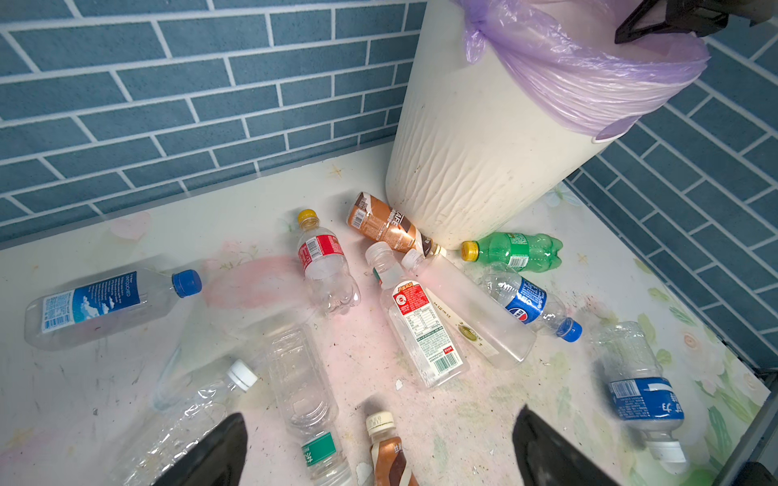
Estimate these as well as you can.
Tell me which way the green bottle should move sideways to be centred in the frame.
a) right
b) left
b) left
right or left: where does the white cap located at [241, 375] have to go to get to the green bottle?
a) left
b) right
b) right
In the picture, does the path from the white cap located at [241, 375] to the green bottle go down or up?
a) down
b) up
b) up
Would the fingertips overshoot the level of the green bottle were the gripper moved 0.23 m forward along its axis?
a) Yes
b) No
b) No
